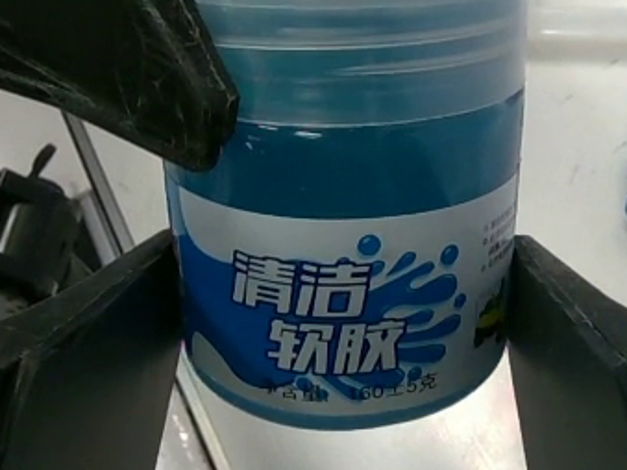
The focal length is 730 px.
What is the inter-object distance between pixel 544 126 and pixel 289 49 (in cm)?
53.1

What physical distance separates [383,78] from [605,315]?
0.044m

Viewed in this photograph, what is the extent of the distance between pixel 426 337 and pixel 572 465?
0.030 metres

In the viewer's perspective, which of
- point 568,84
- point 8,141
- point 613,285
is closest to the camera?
point 613,285

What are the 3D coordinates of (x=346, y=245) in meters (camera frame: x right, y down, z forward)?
(0.005, 0.001, 0.108)

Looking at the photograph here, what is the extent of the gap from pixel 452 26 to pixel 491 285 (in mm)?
46

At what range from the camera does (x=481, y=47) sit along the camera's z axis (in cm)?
10.4

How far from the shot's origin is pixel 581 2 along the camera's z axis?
636mm

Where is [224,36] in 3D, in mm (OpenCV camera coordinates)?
(-12, -27, 99)

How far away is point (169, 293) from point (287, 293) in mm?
32

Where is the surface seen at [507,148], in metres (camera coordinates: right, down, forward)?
(0.032, -0.014, 0.118)

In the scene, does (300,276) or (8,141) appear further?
(8,141)

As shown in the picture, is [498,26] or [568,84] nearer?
[498,26]

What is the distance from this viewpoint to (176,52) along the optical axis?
0.097m

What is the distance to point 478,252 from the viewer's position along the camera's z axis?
0.385 ft

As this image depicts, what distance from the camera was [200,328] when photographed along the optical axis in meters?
0.126

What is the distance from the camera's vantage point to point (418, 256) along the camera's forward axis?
111 mm

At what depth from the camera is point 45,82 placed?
11.4cm

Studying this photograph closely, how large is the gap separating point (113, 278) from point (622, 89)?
567mm

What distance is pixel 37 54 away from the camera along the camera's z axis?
4.52 inches

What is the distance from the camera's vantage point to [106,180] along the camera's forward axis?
2.170ft

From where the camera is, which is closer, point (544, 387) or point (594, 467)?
point (594, 467)

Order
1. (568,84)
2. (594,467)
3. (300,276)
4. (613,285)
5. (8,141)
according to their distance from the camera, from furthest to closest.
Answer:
(8,141), (568,84), (613,285), (300,276), (594,467)
